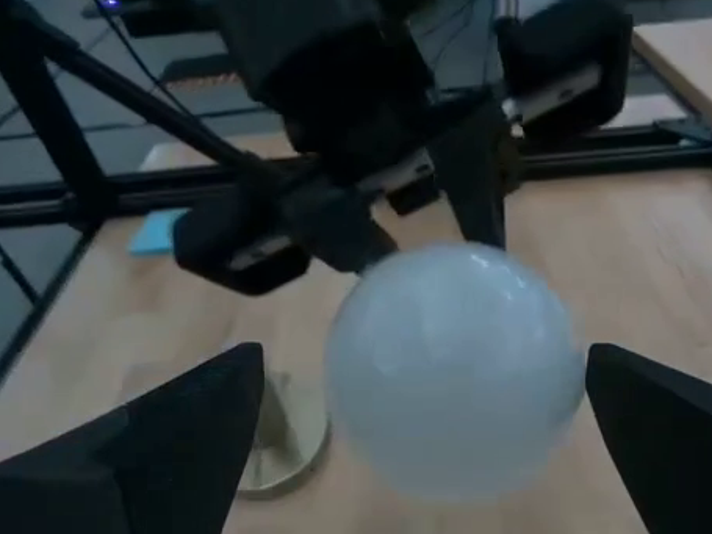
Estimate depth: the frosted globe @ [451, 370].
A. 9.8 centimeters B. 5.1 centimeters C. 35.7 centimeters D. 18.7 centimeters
A. 9.8 centimeters
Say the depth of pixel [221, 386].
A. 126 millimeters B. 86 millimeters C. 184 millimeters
B. 86 millimeters
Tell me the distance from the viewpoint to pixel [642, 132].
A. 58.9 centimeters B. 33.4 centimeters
A. 58.9 centimeters
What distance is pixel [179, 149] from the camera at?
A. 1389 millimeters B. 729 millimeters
B. 729 millimeters
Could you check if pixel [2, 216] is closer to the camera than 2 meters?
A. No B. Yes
B. Yes
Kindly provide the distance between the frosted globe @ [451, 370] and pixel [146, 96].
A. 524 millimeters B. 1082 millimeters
A. 524 millimeters
